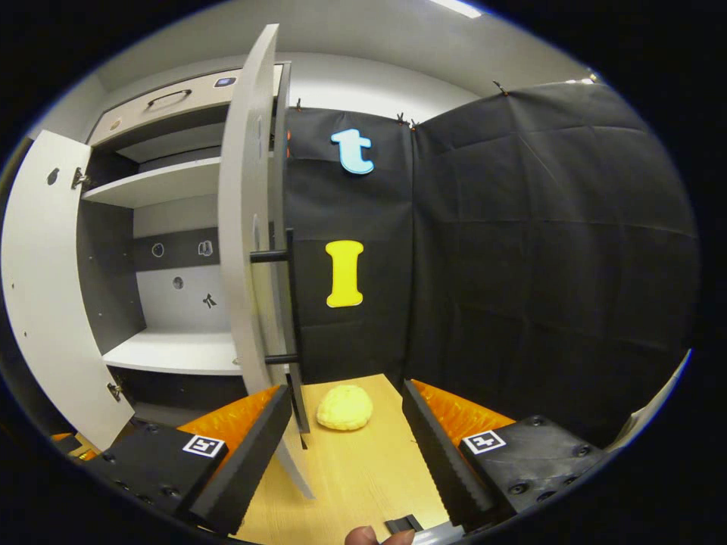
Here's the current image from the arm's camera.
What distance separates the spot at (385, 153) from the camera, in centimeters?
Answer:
Approximately 109.7 cm.
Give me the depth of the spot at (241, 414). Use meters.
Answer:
Its depth is about 0.093 m.
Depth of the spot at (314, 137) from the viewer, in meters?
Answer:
About 0.970 m from the camera.
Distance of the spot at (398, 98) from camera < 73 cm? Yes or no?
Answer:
no
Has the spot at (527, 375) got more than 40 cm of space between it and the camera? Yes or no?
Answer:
yes
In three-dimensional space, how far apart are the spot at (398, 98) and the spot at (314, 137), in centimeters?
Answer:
Looks like 70.9 cm.
